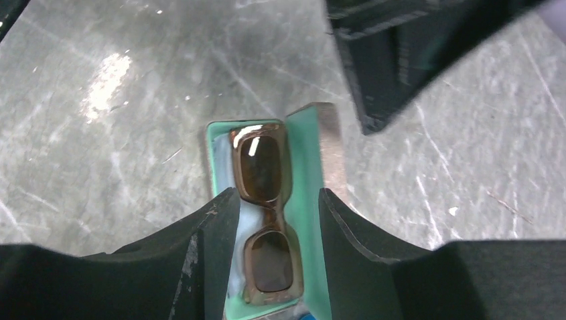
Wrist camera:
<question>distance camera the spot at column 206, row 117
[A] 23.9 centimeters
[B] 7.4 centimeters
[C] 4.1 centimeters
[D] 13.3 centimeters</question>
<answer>A</answer>
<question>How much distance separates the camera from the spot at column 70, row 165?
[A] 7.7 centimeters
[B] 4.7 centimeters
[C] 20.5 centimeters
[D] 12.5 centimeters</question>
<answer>C</answer>
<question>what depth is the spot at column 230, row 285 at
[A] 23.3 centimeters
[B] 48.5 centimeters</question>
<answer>A</answer>
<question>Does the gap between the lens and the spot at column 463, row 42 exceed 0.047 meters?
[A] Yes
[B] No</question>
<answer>A</answer>
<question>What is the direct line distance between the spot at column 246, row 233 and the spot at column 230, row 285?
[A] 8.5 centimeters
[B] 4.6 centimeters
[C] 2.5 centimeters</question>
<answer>B</answer>
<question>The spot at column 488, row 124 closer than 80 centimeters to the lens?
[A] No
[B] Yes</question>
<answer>B</answer>
